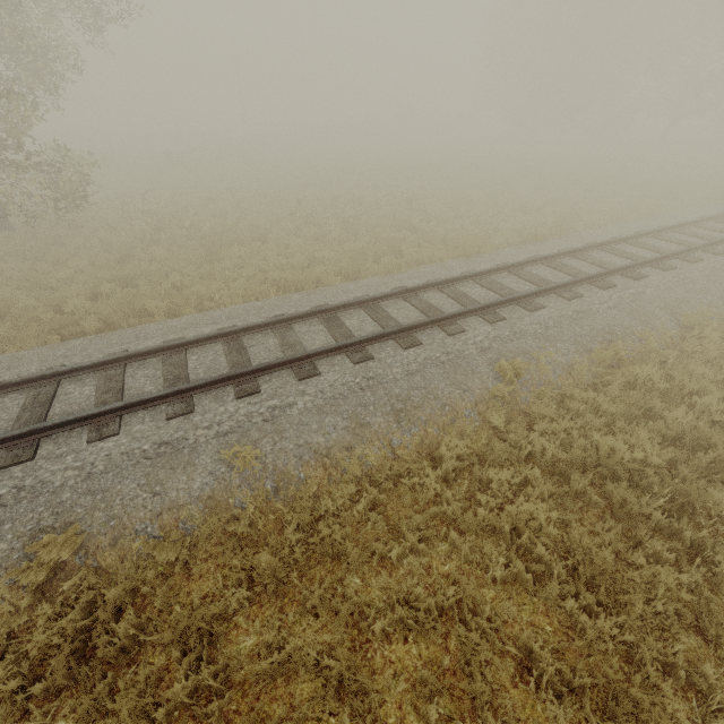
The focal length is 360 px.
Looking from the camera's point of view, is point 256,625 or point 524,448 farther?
point 524,448

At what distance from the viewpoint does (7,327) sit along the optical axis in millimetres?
8523

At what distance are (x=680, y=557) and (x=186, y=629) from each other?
5968 mm

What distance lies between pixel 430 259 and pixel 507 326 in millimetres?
5597

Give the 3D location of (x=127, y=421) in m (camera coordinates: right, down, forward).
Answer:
(-3.72, 0.94, 5.73)

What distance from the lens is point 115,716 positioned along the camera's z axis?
3496 mm

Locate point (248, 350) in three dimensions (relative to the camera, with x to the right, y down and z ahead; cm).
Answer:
(-229, -24, 728)

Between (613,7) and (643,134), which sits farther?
(643,134)

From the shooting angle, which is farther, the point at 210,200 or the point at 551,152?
the point at 551,152

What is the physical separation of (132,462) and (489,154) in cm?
3331

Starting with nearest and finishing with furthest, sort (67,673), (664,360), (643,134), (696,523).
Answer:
(67,673) < (696,523) < (664,360) < (643,134)

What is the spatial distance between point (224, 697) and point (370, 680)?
4.77 feet

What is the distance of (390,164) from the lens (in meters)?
28.5

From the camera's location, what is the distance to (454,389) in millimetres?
6414

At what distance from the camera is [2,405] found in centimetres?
612

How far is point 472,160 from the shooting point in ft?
90.1

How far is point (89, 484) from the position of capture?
4980 mm

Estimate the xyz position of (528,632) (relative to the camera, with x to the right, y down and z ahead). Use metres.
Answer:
(1.68, 2.73, 3.65)

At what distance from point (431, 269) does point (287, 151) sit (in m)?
32.8

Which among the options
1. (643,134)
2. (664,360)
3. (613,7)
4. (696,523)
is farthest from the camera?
(643,134)

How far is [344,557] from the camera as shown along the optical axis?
14.4ft

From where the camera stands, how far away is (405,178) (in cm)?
2328

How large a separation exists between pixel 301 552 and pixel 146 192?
22.9m
